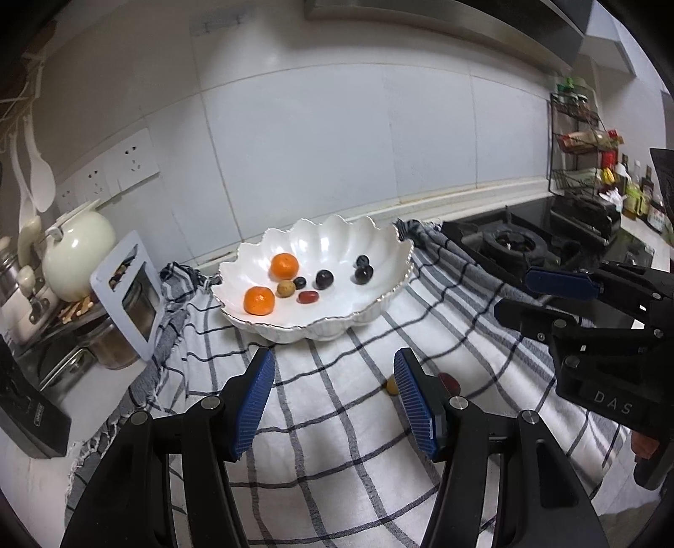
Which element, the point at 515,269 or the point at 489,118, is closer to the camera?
the point at 515,269

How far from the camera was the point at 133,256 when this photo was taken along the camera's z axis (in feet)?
1.132

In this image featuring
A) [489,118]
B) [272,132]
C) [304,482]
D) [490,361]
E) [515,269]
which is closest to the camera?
[304,482]

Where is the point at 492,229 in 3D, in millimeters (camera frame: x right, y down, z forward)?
(274, -97, 379)

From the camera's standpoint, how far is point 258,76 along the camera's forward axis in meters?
0.314

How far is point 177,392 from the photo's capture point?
0.263 meters

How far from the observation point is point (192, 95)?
294 millimetres

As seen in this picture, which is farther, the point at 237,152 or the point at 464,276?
the point at 237,152

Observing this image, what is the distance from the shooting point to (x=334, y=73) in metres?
0.347

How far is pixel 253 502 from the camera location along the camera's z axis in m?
0.159

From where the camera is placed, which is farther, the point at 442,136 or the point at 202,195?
the point at 442,136

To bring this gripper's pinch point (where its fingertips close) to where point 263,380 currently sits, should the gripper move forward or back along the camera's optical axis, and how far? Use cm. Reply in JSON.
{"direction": "back", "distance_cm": 3.1}

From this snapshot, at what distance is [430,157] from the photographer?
494 millimetres

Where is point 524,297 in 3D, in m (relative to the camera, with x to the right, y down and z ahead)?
(0.232, 0.013, 0.252)

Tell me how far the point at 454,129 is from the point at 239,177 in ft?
1.583

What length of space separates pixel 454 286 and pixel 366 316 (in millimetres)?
158

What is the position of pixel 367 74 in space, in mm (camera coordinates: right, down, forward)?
(64, -397, 361)

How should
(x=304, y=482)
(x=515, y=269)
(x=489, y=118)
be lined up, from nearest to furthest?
(x=304, y=482) < (x=515, y=269) < (x=489, y=118)

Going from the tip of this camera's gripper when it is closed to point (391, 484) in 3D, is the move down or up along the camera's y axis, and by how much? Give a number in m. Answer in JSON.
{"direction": "down", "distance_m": 0.129}

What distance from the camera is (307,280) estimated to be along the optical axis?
0.413 meters

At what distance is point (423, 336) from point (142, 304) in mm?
436

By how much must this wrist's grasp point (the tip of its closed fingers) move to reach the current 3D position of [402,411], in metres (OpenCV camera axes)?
(0.066, 0.085, 0.090)

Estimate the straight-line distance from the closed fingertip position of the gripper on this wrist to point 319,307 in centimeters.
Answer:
22.7

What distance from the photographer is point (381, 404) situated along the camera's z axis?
23.1 cm

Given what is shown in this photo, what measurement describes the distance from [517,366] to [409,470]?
162mm

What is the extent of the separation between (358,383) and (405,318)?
0.109 metres

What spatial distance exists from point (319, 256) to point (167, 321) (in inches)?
11.23
